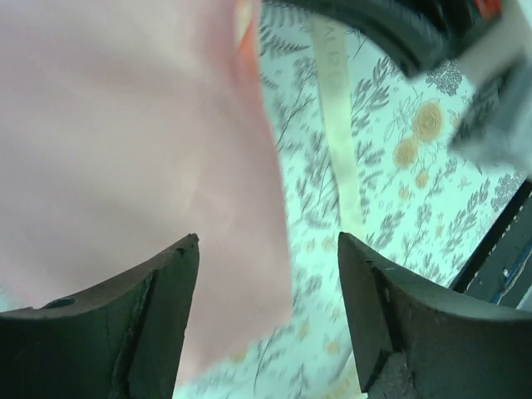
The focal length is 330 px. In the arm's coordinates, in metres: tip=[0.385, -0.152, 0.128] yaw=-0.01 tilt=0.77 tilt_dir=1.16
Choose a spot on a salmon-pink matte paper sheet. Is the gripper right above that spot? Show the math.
Salmon-pink matte paper sheet: at (137, 145)
Going straight down, the gripper lands at: (214, 202)
Error right in the picture ~ -0.053 m
Error up in the picture ~ 0.043 m
Picture right, in the arm's axes = (cos(yaw), sin(yaw)) = (cos(-0.01), sin(-0.01)) = (1.000, -0.010)
Picture up, in the arm's axes = (-sin(yaw), cos(yaw)) = (0.010, 1.000)
Move = error right * picture right + error up * picture up = -0.053 * (1.000, -0.010) + 0.043 * (0.010, 1.000) = (-0.053, 0.044) m
Goal = tip + move = (0.385, -0.152) + (-0.053, 0.044) = (0.332, -0.108) m
Length of the move = sqrt((-0.053)**2 + 0.044**2) = 0.069 m
Lined up (within 0.02 m)? 0.069 >= 0.02, so no
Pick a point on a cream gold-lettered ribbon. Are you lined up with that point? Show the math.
Cream gold-lettered ribbon: at (327, 32)
Going straight down, the gripper lands at: (214, 202)
Error right in the picture ~ 0.097 m
Error up in the picture ~ 0.135 m
Picture right, in the arm's axes = (cos(yaw), sin(yaw)) = (cos(-0.01), sin(-0.01)) = (1.000, -0.010)
Picture up, in the arm's axes = (-sin(yaw), cos(yaw)) = (0.010, 1.000)
Move = error right * picture right + error up * picture up = 0.097 * (1.000, -0.010) + 0.135 * (0.010, 1.000) = (0.098, 0.134) m
Goal = tip + move = (0.385, -0.152) + (0.098, 0.134) = (0.483, -0.018) m
Length of the move = sqrt(0.098**2 + 0.134**2) = 0.166 m
Lined up (within 0.02 m)? 0.166 >= 0.02, so no
